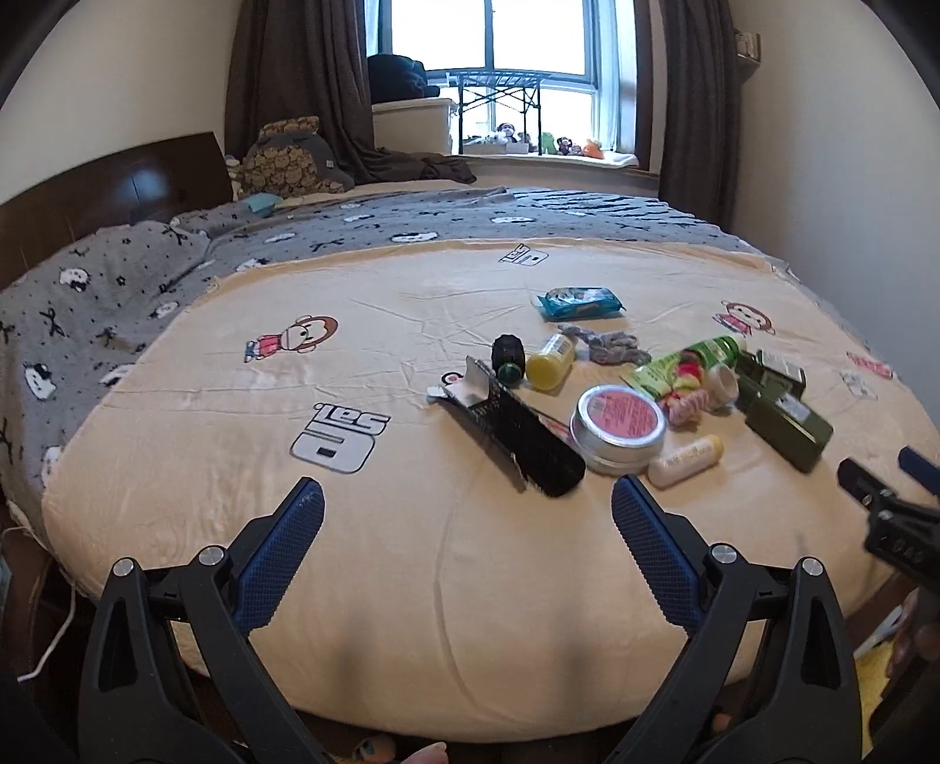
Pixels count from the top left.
To move the pink lid toward the frame edge it is already nearest, should the wrist yaw left or right?
Answer:
left
If a second camera were placed far out along the first camera's view direction, facing back at it, which object would it see as closer, the pink lid or the blue tissue pack?
Answer:
the blue tissue pack
Does the black torn wrapper fail to be nearer the lens than the blue tissue pack?
Answer:
no
